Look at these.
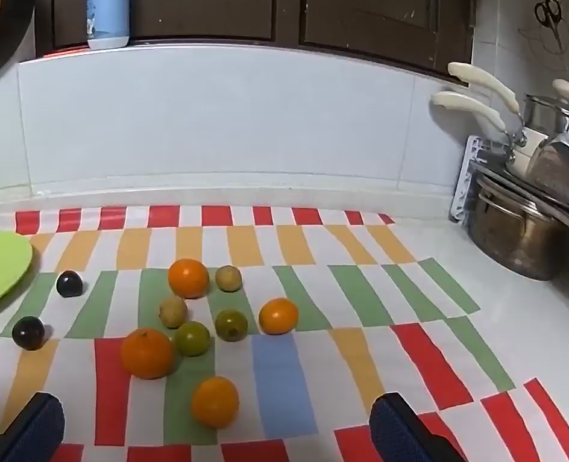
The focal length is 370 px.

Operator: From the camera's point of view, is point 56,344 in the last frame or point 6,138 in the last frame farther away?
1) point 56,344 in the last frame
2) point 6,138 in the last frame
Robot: 2)
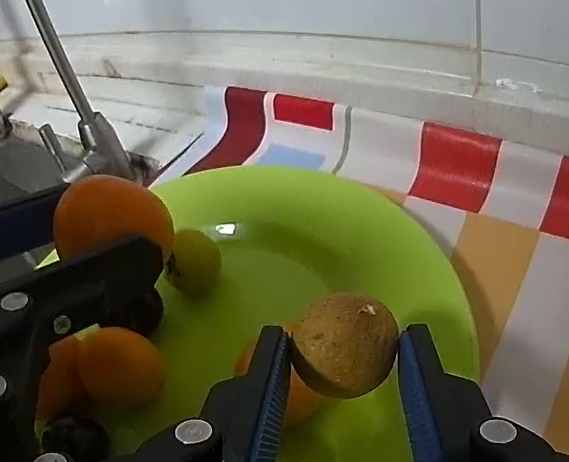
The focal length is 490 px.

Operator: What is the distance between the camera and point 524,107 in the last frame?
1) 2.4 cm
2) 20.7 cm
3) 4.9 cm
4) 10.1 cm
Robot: 2)
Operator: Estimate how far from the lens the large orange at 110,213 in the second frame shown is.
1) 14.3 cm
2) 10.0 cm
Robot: 1)
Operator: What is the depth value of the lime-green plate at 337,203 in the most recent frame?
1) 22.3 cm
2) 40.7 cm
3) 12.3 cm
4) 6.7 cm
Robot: 1)
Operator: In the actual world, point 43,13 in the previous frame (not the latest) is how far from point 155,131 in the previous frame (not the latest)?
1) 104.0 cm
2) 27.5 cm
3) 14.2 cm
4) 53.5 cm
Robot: 2)
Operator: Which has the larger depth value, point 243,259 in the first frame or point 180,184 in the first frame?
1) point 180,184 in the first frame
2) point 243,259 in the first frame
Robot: 1)
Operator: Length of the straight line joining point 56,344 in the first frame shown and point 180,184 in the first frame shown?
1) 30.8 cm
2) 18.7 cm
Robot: 1)
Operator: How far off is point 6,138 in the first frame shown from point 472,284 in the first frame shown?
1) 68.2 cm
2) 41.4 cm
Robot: 1)
